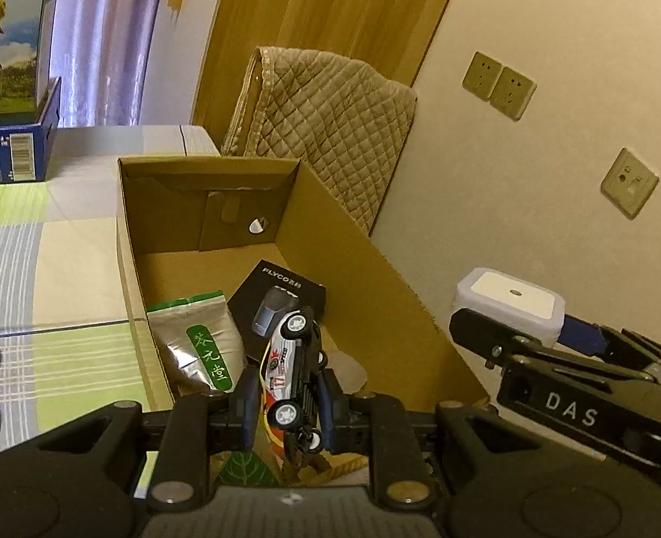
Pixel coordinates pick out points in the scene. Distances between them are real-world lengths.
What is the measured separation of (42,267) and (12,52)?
0.28 meters

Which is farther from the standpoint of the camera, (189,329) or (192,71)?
(192,71)

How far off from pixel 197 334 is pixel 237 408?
22.5 cm

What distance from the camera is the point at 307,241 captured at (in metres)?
0.47

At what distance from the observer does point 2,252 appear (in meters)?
0.36

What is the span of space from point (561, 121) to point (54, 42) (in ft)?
5.06

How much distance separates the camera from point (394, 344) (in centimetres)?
36.2

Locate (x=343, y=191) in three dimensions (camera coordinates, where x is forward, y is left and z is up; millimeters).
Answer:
(944, -31, 185)

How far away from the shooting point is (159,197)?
398 mm

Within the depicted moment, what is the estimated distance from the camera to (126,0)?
3.386ft

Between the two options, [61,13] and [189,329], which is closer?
[189,329]

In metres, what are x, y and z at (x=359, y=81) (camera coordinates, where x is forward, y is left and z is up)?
(0.788, -0.069, 0.396)

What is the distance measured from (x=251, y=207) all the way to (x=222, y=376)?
0.24m

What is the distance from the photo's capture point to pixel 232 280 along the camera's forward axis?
1.530 ft

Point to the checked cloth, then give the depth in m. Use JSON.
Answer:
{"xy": [49, 282], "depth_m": 0.359}

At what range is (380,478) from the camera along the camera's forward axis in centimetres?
6.5

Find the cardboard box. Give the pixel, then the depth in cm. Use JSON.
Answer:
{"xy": [374, 315], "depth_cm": 38.3}

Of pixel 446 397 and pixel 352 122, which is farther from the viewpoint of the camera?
pixel 352 122

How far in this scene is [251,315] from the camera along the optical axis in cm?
37.4
